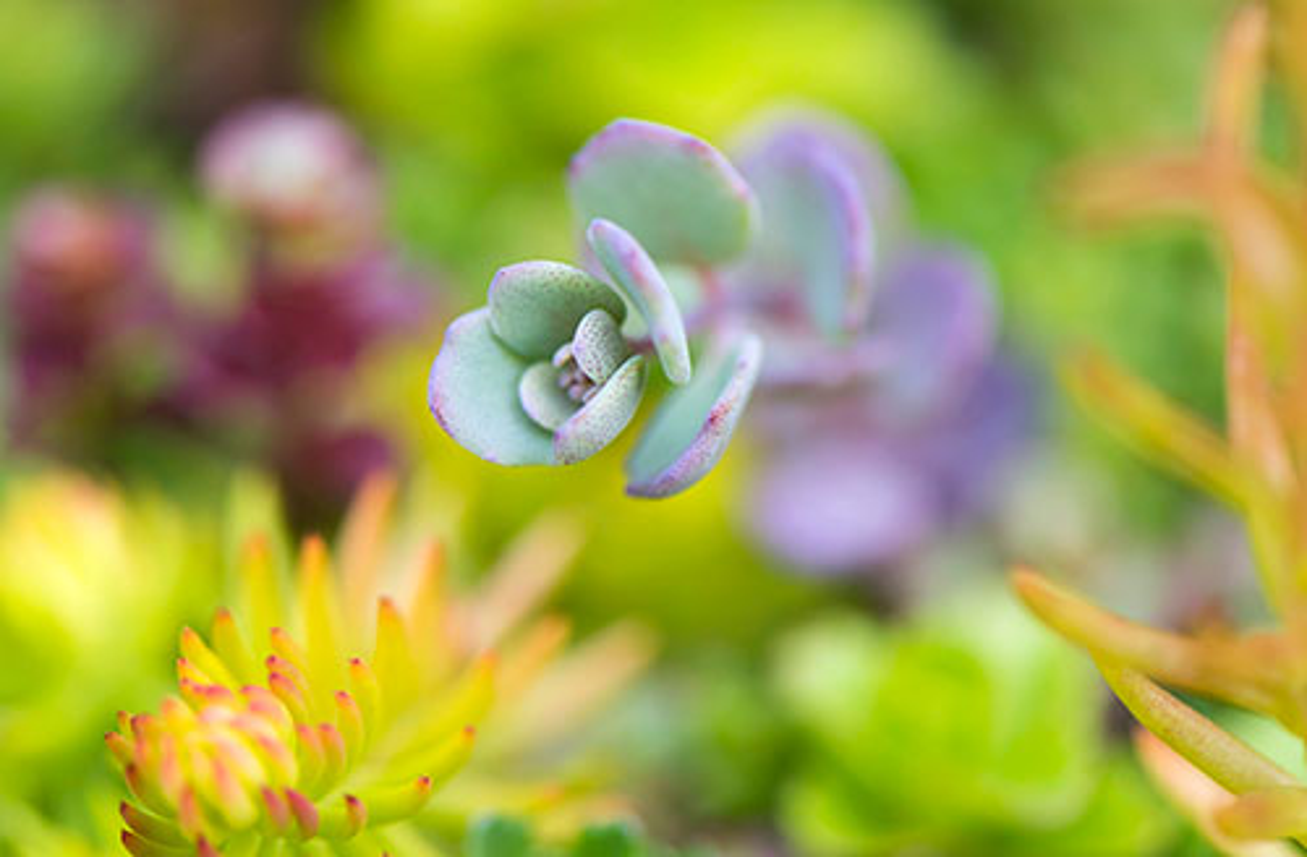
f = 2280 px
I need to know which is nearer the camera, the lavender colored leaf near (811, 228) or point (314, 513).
the lavender colored leaf near (811, 228)
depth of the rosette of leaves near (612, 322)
roughly 14.2 cm
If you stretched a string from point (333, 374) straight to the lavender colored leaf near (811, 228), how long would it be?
roughly 6.8 cm
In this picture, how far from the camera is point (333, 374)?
roughly 22.7 cm
